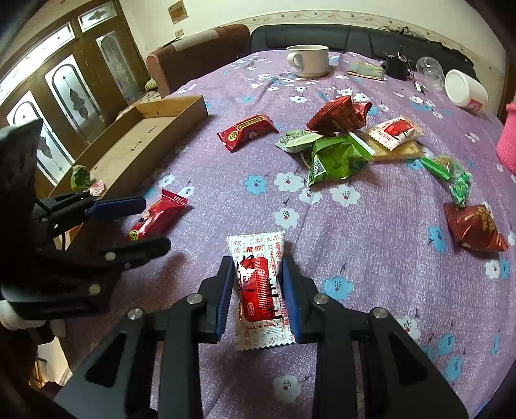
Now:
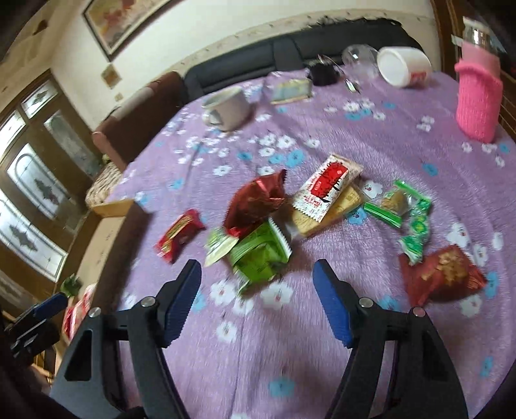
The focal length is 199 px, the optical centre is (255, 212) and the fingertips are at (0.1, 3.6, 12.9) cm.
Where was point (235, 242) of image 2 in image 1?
[319, 137]
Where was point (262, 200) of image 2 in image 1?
[352, 113]
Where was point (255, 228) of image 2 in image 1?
[337, 135]
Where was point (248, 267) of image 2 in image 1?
[326, 160]
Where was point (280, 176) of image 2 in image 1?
[366, 106]
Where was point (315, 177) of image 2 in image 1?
[388, 123]
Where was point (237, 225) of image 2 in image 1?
[319, 130]
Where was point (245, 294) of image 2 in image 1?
[314, 187]
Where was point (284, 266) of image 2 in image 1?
[355, 174]
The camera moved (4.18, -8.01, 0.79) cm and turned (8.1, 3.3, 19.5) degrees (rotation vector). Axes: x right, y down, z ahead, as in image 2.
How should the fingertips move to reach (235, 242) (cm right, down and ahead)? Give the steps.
Same point in image 1: (319, 137)
Lens distortion: too large to triangulate
Estimated depth ≈ 15.9 cm
Right of the camera = (x − centre x) × depth / focal length = (235 − 255) × 15.9 / 199 = -1.6 cm
Down from the camera = (y − centre y) × depth / focal length = (242 − 212) × 15.9 / 199 = 2.4 cm
From the fingertips = (right, down, depth) − fingertips = (-1.6, 2.4, 15.9) − (0.1, 3.6, 12.9) = (-1.7, -1.2, 3.0) cm
Between the fingers? no
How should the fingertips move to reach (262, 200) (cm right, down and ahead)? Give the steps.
Same point in image 1: (352, 113)
Lens distortion: too large to triangulate
Estimated depth ≈ 16.1 cm
Right of the camera = (x − centre x) × depth / focal length = (262 − 255) × 16.1 / 199 = 0.6 cm
Down from the camera = (y − centre y) × depth / focal length = (200 − 212) × 16.1 / 199 = -1.0 cm
From the fingertips = (right, down, depth) − fingertips = (0.6, -1.0, 16.1) − (0.1, 3.6, 12.9) = (0.5, -4.6, 3.2) cm
Between the fingers? no
